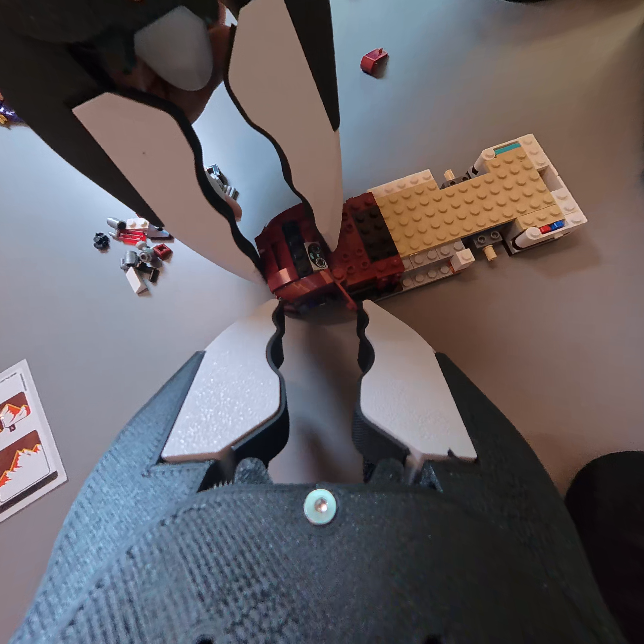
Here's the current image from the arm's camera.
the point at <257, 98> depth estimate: 3.7 inches
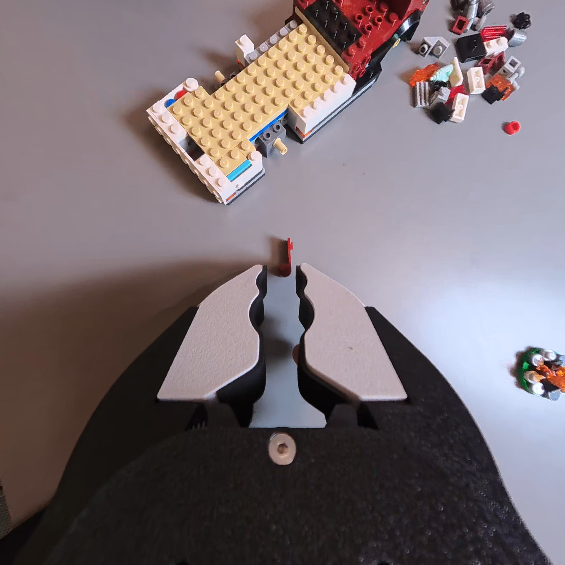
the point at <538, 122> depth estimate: 6.6 inches
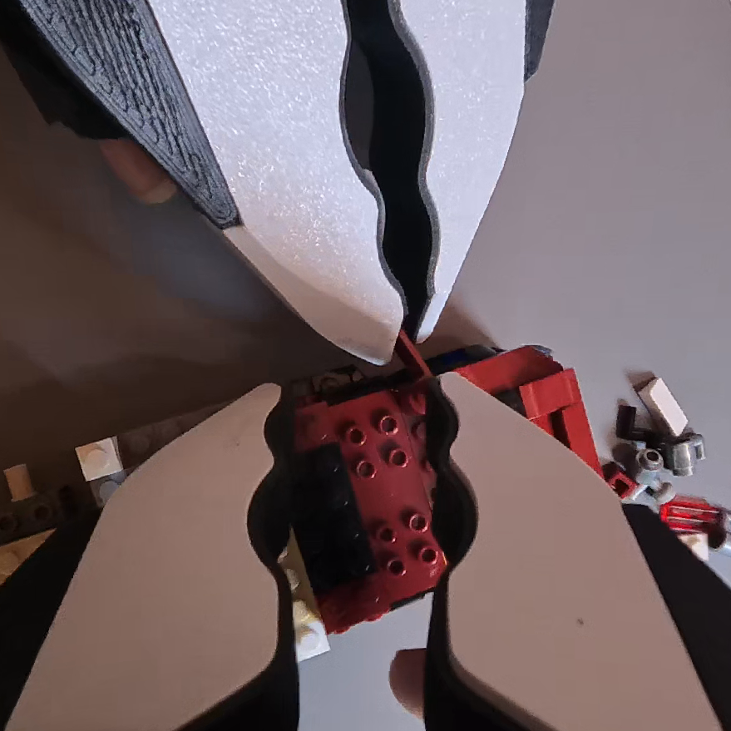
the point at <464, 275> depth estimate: 7.4 inches
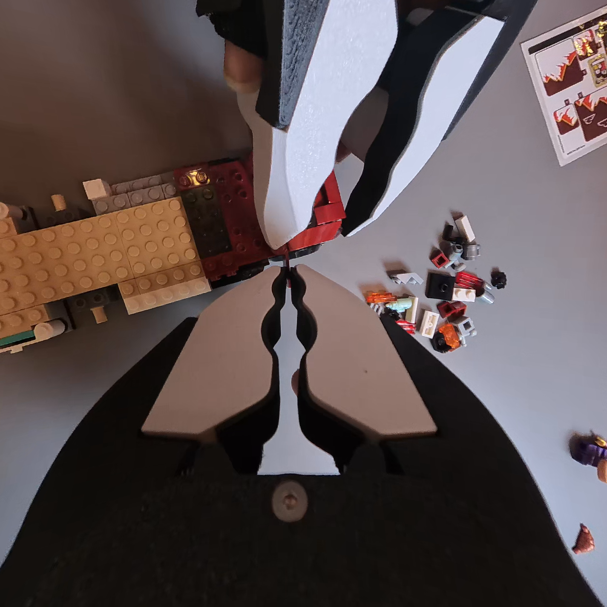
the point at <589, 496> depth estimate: 9.8 inches
